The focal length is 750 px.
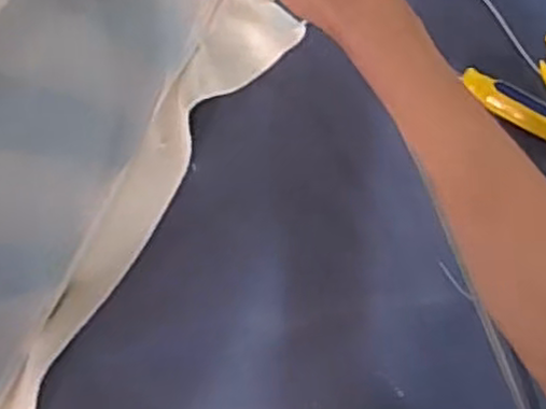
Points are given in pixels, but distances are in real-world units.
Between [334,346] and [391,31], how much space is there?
1.359ft

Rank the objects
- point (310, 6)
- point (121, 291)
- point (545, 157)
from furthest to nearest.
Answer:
point (121, 291) > point (545, 157) > point (310, 6)

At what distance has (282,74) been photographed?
70.6 cm

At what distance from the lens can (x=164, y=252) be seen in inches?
29.31

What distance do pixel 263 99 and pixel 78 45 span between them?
215 mm

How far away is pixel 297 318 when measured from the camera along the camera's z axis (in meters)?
0.734

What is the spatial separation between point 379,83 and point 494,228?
100 millimetres

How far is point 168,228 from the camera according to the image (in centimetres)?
74.3

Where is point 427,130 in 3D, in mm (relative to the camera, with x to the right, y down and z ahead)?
(83, -40, 399)

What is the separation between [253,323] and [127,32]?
0.972 feet

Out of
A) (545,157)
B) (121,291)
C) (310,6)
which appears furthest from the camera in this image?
(121,291)

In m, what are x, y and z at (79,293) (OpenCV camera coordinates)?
(-0.161, 0.077, 0.747)

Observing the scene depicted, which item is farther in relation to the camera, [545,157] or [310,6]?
[545,157]

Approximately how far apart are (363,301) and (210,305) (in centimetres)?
14.0

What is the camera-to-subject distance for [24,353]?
0.743m

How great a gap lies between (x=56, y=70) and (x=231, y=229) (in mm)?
258

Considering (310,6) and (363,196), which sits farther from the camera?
(363,196)

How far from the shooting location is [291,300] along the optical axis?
2.408 ft

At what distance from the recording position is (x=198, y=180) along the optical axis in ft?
2.416

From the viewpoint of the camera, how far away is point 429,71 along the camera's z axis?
38.8cm

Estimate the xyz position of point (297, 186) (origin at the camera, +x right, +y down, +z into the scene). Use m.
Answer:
(0.026, -0.017, 0.723)

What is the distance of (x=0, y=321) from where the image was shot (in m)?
0.656
